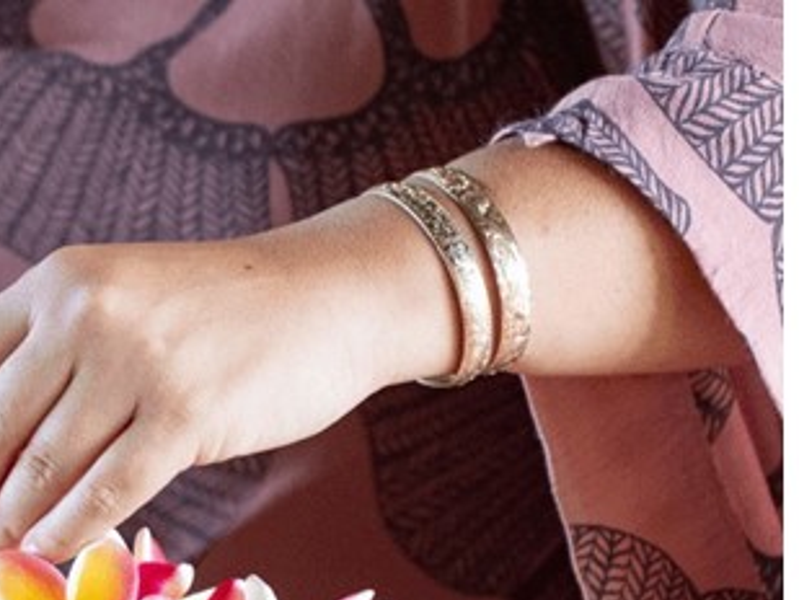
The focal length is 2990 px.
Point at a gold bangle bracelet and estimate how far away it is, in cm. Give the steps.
Location: (458, 278)
Edges: (415, 184), (484, 371)
Size in the image = √((484 - 415)² + (371 - 184)²) = 199 px
True size ≈ 6.6 cm
Distance = focal length × true size / size in the image = 2990 × 6.6 / 199 = 99.2 cm
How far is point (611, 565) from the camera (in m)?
1.139
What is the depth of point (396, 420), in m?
1.206
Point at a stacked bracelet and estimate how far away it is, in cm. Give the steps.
Location: (466, 270)
Edges: (435, 169), (505, 365)
Size in the image = √((505 - 435)² + (365 - 169)²) = 208 px
True size ≈ 7.0 cm
Distance = focal length × true size / size in the image = 2990 × 7.0 / 208 = 100.6 cm
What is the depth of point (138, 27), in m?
1.235
